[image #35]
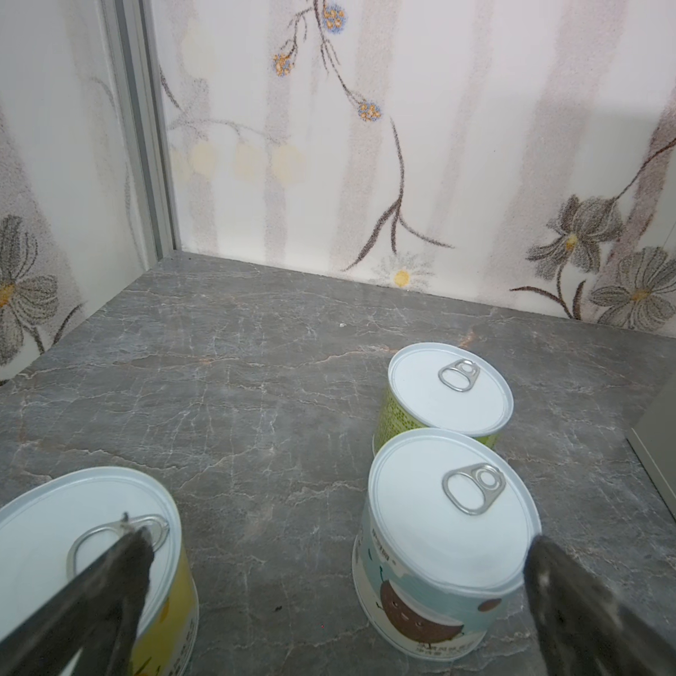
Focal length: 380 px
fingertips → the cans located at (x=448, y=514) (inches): 3
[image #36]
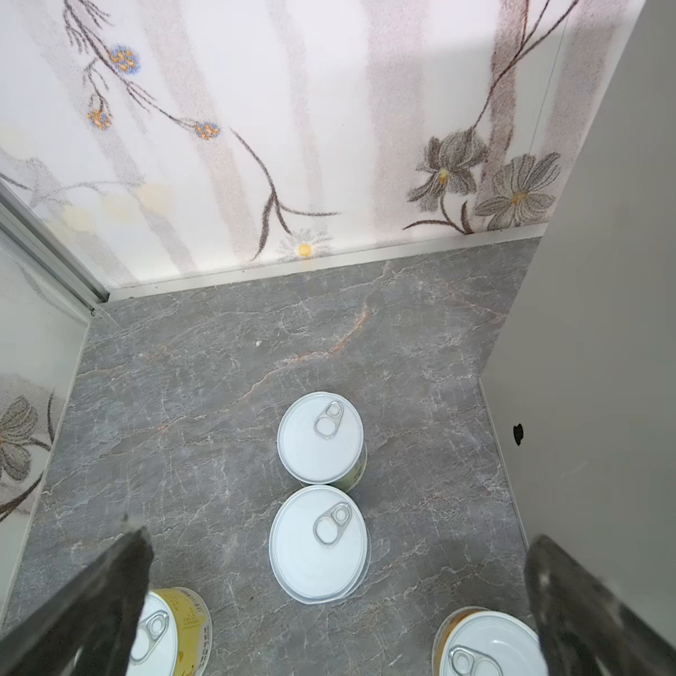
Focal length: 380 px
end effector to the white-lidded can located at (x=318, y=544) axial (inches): 5
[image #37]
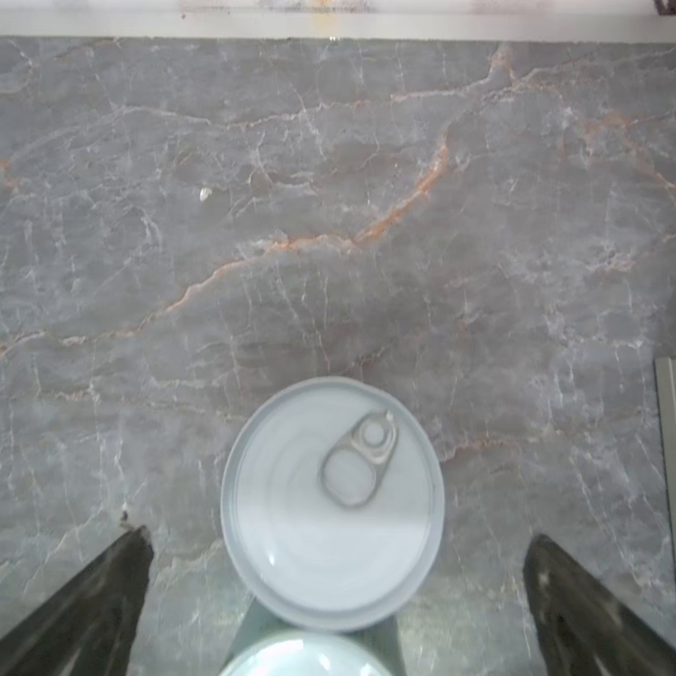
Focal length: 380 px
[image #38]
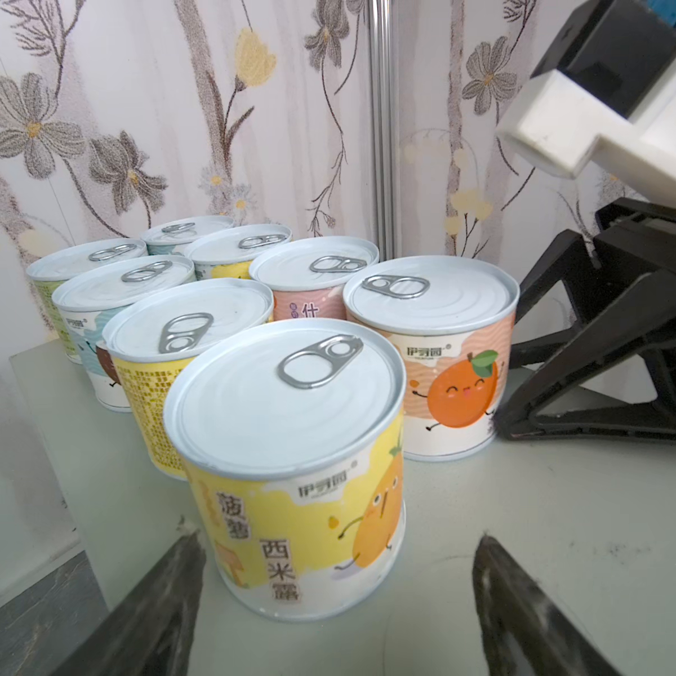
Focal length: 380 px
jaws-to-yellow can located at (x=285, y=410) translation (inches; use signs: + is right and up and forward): (-1, +1, +1)
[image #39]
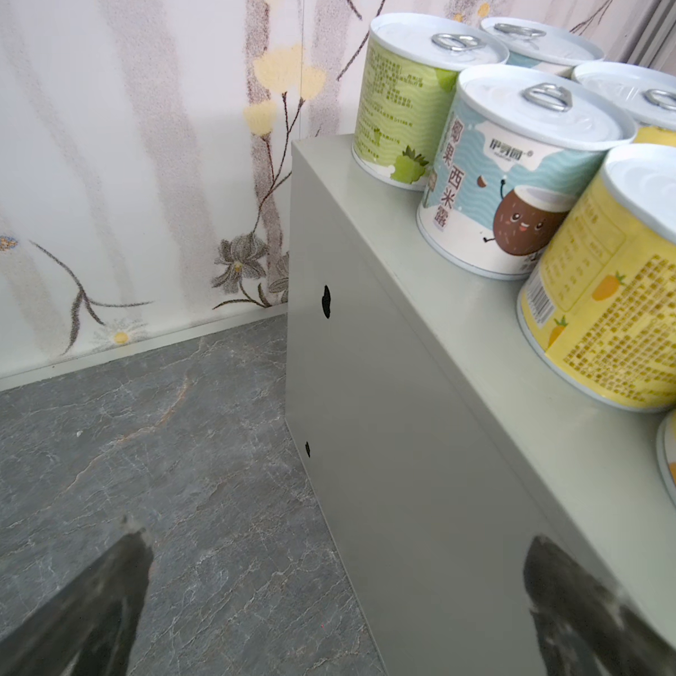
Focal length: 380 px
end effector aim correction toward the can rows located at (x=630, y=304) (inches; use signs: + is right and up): (+4, +2)
